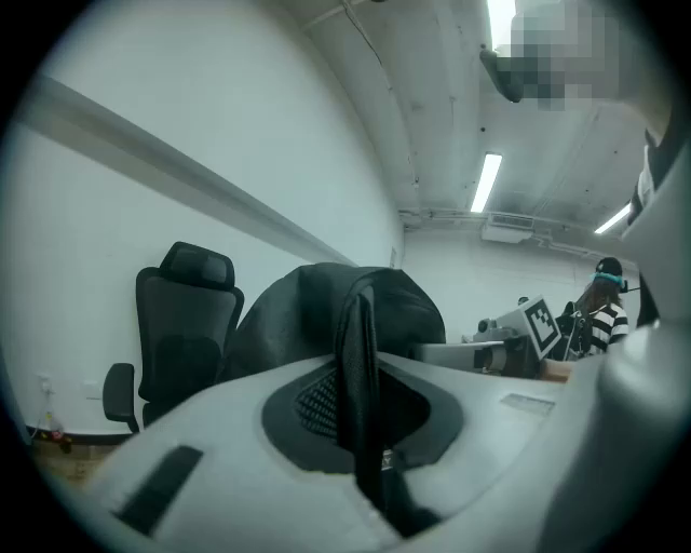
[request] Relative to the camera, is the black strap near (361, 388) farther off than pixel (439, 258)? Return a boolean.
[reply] false
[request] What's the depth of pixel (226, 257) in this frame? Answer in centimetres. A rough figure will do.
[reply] 74 centimetres
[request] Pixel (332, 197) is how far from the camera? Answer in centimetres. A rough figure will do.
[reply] 140 centimetres
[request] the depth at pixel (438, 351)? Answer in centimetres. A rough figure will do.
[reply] 14 centimetres
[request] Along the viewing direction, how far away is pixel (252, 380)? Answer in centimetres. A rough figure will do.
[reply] 7 centimetres
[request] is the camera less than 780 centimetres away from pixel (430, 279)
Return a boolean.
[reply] true
